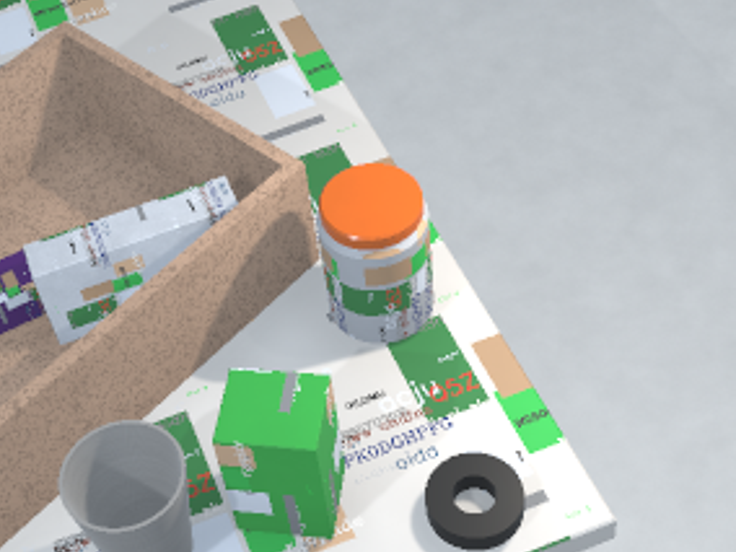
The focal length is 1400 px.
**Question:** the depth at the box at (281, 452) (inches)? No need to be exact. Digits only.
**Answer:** 37

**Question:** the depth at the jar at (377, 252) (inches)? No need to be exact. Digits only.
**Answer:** 42

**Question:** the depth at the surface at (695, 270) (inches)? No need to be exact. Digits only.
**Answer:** 87

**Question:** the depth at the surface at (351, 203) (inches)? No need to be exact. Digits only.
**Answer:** 42

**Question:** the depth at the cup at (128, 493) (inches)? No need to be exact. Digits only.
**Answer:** 41

